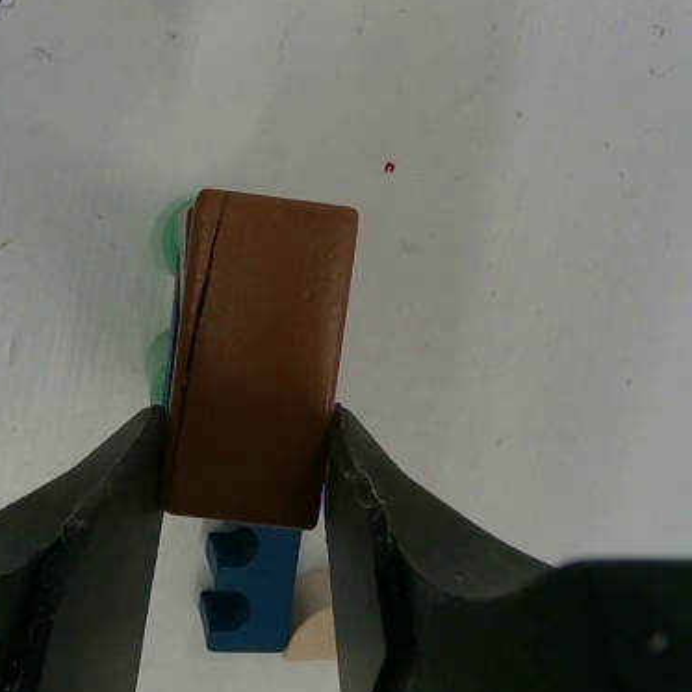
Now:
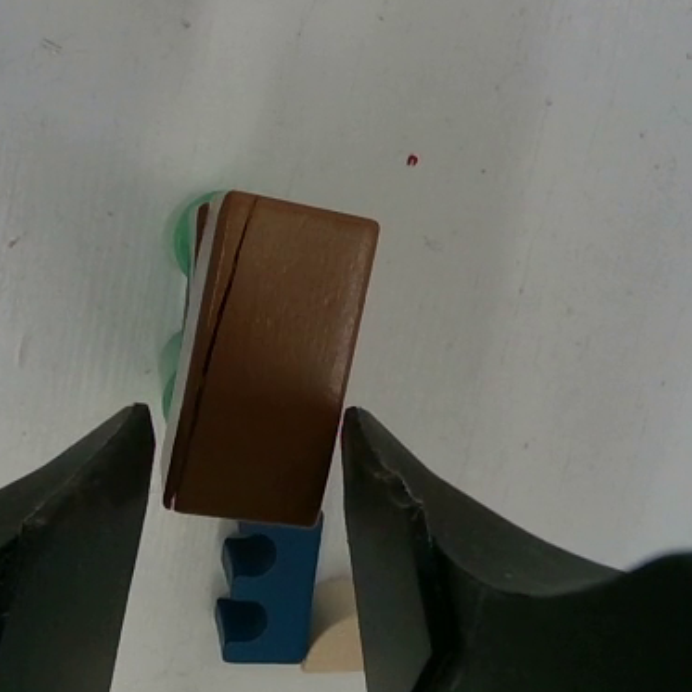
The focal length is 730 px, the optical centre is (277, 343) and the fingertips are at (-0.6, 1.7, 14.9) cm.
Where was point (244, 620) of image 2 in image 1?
[227, 610]
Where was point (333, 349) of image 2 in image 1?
[317, 342]
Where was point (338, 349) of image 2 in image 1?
[323, 342]
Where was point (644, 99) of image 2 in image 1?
[609, 110]
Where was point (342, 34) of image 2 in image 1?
[322, 46]
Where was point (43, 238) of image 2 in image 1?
[33, 240]
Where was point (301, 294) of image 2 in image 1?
[282, 286]
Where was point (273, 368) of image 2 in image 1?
[259, 357]
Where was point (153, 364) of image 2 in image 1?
[139, 362]
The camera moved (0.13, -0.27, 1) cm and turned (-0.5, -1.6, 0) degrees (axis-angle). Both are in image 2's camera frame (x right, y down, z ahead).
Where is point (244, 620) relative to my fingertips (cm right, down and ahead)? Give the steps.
Same point in image 1: (227, 610)
Lens distortion: small
Corrected for the turn = (227, 610) rotated by (0.5, 1.6, 0) degrees = (248, 602)
Parallax in y = 602 - 620 = -18 px
Pixels from centre = 602 - 343 = 259 px
Depth = (focal length × move down - pixels from centre × move ahead) / parallax = (730 × (-0.27) - 259 × 1) / (-18) = (-197.1 - 259) / (-18) = -456.1 / (-18) = 25.3 cm
Right of the camera = (x - centre x) × depth / focal length = (244 - 277) × 25.3 / 730 = -1.1 cm
Down from the camera = (y - centre y) × depth / focal length = (620 - 343) × 25.3 / 730 = 9.6 cm
From the fingertips = (right, down, depth) - fingertips = (-1.1, 9.6, 25.3) - (-0.6, 1.7, 14.9) = (-0.5, 7.9, 10.4) cm
Would closing now pinch that exact spot? no
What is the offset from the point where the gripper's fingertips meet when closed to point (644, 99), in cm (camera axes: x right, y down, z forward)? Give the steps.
Same point in image 1: (609, 110)
Lens distortion: small
Corrected for the turn = (609, 110) rotated by (0.5, 1.6, 0) degrees = (635, 100)
Parallax in x = 635 - 644 = -9 px, too small to triangulate
Estimated depth ≈ 28.2 cm
Right of the camera ≈ 14.4 cm
Down from the camera ≈ -9.5 cm
From the fingertips = (right, down, depth) - fingertips = (14.4, -9.5, 28.2) - (-0.6, 1.7, 14.9) = (15.0, -11.2, 13.3) cm
Would closing now pinch that exact spot? no
